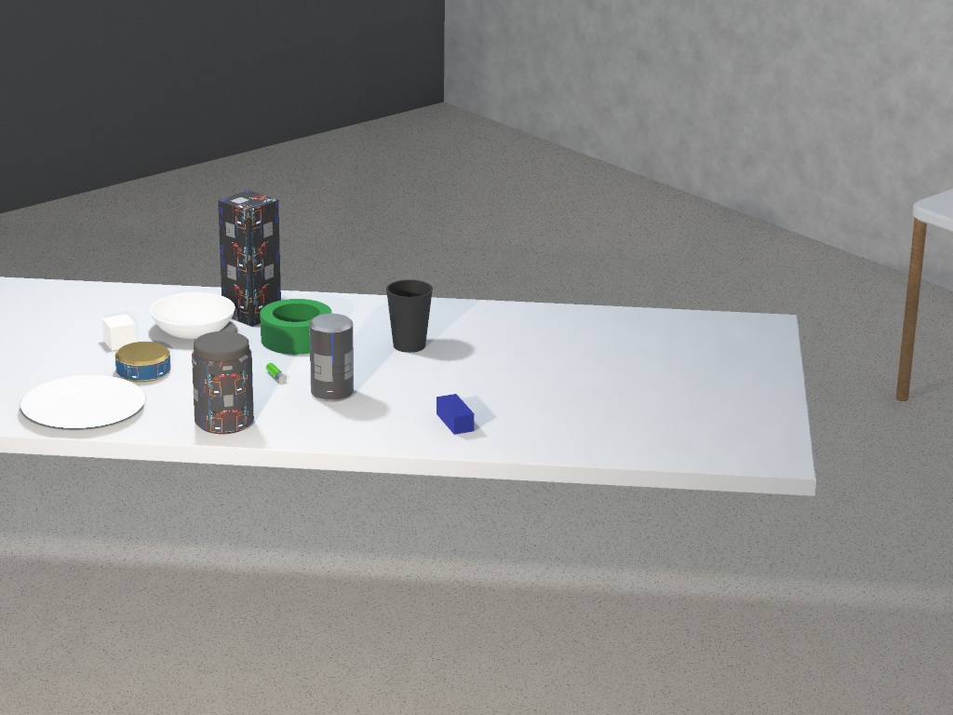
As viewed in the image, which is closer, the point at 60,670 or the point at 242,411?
the point at 242,411

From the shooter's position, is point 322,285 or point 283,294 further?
point 322,285

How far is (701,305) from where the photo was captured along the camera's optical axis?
5.342 meters

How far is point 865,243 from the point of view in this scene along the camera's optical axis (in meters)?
5.632

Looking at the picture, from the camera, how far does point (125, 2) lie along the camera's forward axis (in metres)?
5.897

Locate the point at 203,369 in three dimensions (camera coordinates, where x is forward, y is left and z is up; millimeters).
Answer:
(3178, 398, -17)

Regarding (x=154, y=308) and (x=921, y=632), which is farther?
(x=921, y=632)

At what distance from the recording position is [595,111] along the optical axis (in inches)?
247.17

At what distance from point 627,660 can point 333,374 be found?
90.5cm

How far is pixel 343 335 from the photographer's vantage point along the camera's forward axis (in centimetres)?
328.4

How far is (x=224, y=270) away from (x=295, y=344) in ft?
0.667

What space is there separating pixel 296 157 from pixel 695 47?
1.209 m

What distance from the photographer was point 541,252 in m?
5.648

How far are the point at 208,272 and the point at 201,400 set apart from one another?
91.51 inches

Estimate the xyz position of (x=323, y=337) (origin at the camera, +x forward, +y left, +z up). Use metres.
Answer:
(3.279, 0.230, 0.030)

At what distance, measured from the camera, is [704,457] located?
3.174 m

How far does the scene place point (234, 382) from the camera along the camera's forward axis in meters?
3.185

